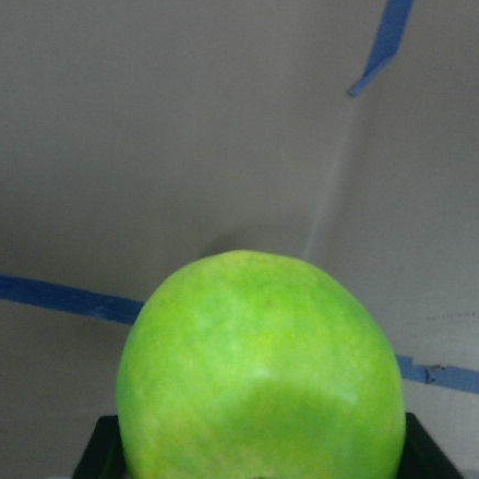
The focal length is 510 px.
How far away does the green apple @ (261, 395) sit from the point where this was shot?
0.110 metres
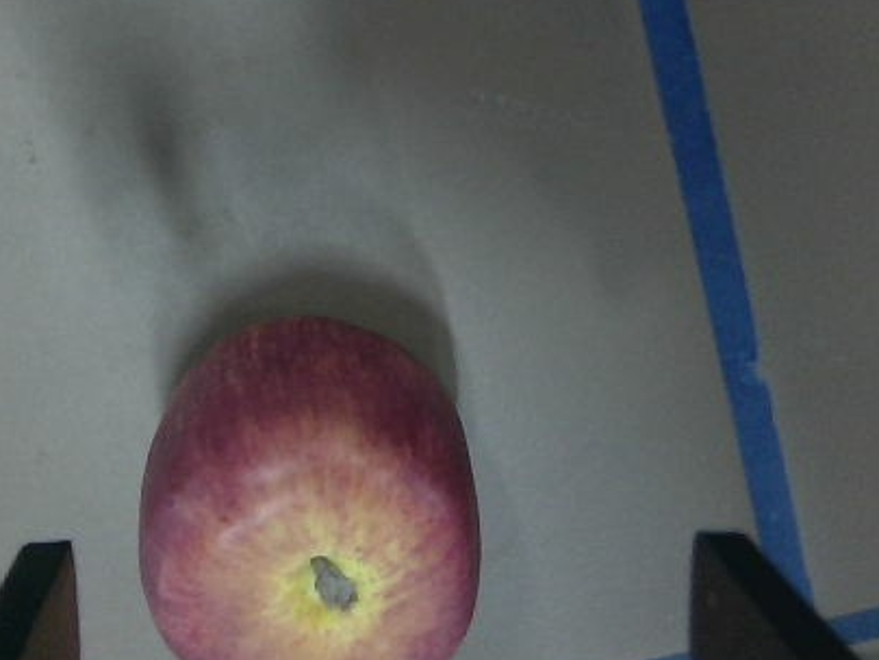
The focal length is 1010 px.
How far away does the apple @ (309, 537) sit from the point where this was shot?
0.189 metres
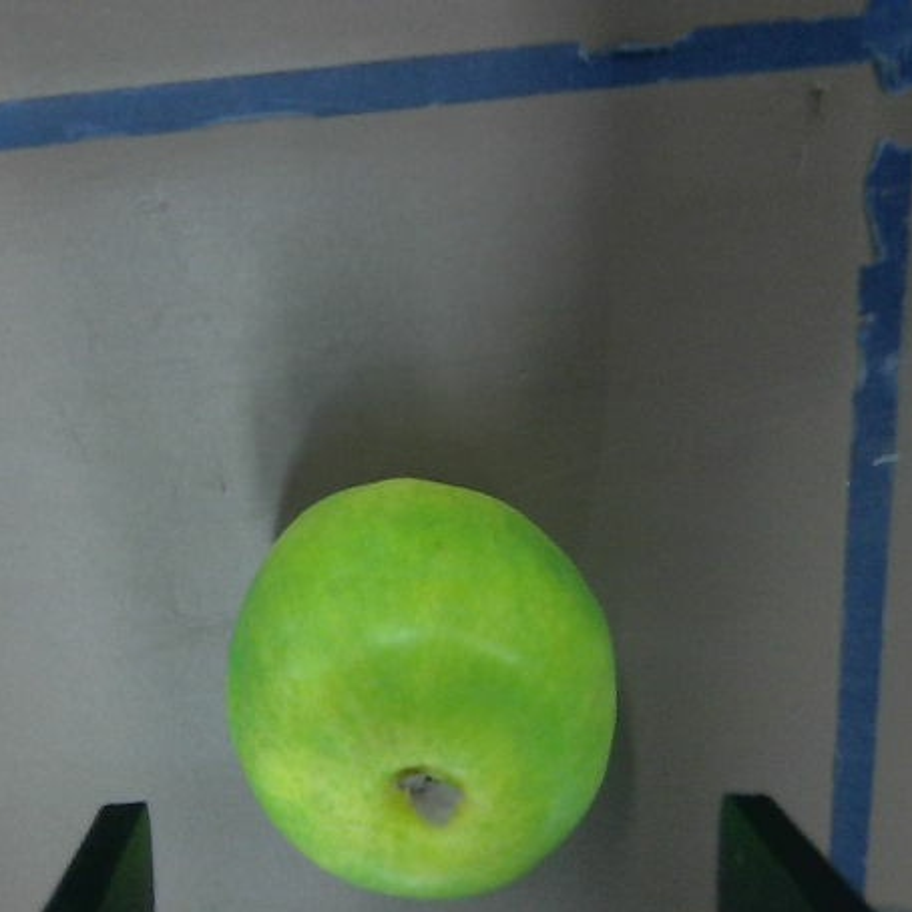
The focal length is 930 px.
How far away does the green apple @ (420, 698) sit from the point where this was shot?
0.161 metres
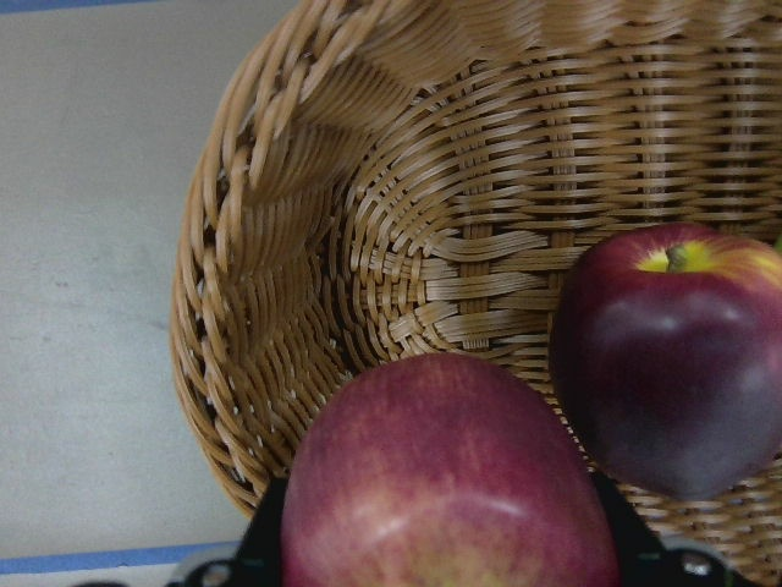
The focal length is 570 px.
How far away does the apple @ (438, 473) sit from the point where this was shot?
0.123 metres
